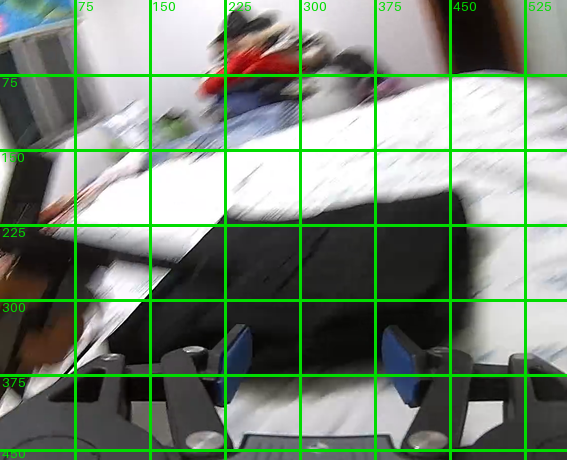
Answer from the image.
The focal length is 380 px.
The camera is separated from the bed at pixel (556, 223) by 0.22 m.
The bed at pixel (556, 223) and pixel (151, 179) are 1.22 m apart.
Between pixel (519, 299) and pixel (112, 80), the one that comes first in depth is pixel (519, 299).
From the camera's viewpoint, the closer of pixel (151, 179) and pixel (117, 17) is pixel (151, 179).
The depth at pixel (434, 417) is 0.06 m.
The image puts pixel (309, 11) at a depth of 2.47 m.
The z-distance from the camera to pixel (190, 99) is 3.15 m.
